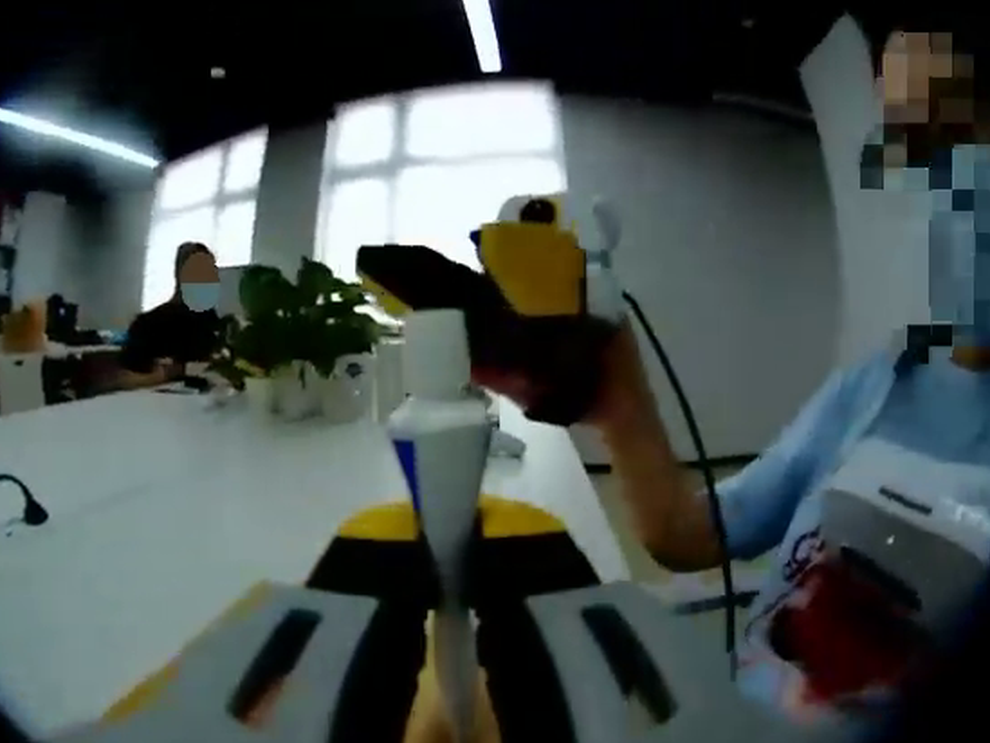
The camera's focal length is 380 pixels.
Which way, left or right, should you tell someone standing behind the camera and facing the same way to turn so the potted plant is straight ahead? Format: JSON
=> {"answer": "left"}
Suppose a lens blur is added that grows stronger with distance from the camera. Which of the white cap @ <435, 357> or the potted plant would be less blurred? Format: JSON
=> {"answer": "the white cap"}
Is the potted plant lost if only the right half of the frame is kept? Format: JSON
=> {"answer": "yes"}
